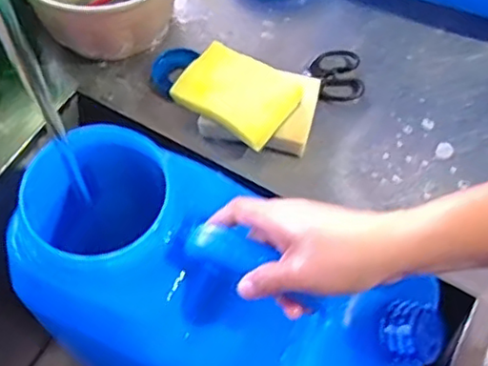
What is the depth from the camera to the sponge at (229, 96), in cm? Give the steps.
Edges: (188, 64), (286, 123)
True size across the view ≈ 10.6 cm
Apparent size = √((286 - 188)² + (123 - 64)²) = 114 px
Focal length ≈ 630 px
Distance = focal length · true size / apparent size = 630 · 10.6 / 114 = 58.6 cm
